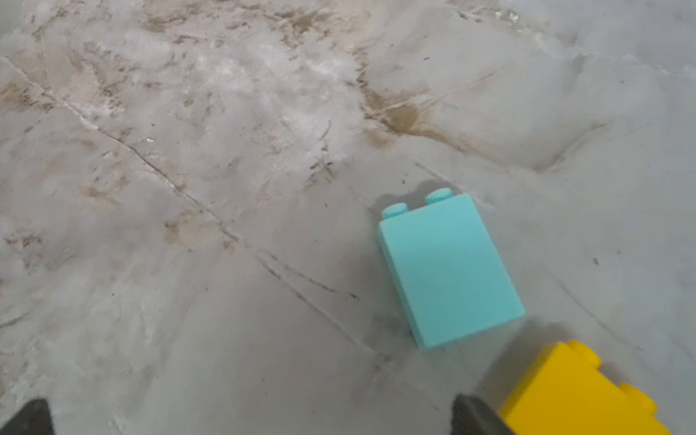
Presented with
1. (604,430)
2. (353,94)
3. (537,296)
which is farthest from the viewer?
(353,94)

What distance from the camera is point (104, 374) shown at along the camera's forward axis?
0.566 ft

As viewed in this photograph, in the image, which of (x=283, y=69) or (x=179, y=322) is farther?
(x=283, y=69)

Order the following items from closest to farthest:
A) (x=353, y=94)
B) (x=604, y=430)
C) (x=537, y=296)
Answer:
(x=604, y=430) < (x=537, y=296) < (x=353, y=94)

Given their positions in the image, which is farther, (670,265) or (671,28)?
(671,28)

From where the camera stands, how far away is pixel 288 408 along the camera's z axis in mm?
172

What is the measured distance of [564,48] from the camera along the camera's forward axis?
0.692 feet

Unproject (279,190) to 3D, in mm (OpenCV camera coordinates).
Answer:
(-28, -10, 193)

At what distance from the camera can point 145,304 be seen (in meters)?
0.179

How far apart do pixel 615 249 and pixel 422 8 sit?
11.1cm

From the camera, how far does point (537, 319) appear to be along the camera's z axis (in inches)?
7.16

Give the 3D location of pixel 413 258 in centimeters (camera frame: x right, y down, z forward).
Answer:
(1.9, 1.1, 17.1)

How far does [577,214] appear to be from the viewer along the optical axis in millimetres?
192

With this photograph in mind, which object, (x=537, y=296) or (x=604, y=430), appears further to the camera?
(x=537, y=296)

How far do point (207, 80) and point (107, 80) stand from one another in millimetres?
48

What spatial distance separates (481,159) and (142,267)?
0.134m

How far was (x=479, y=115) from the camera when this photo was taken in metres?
0.202

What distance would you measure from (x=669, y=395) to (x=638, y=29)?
4.91 inches

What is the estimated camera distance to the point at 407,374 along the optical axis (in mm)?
176

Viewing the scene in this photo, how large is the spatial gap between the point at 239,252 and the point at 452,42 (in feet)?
0.390

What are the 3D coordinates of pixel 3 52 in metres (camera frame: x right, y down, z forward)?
(-0.169, -0.074, 0.210)

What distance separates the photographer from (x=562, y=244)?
0.189m
